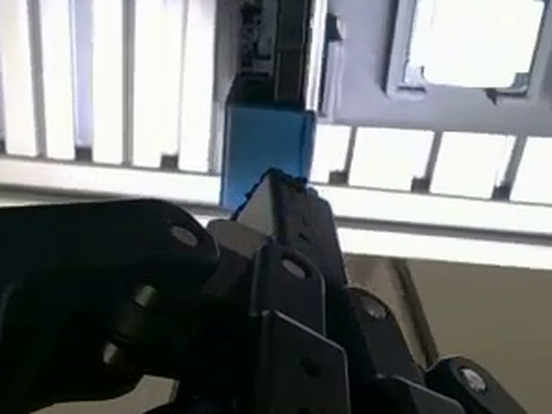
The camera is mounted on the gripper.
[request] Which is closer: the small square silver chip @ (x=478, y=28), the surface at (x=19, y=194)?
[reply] The small square silver chip @ (x=478, y=28) and the surface at (x=19, y=194) differ in depth, and the closer of them is the small square silver chip @ (x=478, y=28).
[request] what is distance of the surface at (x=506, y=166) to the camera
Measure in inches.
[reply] The surface at (x=506, y=166) sits 13.9 inches from the camera.
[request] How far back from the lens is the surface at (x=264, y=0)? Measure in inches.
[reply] The surface at (x=264, y=0) appears at a camera distance of 6.4 inches.
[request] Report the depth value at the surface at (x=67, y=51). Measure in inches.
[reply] As far as I can tell, the surface at (x=67, y=51) is 12.9 inches from the camera.
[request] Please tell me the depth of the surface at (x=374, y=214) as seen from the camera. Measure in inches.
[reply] The distance between the lens and the surface at (x=374, y=214) is 14.4 inches.
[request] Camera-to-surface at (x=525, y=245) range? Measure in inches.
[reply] The surface at (x=525, y=245) has a depth from the camera of 14.6 inches.
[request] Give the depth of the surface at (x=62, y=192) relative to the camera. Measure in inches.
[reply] The surface at (x=62, y=192) appears at a camera distance of 14.3 inches.
